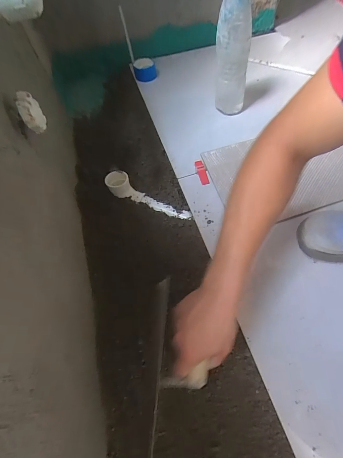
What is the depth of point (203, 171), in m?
0.679
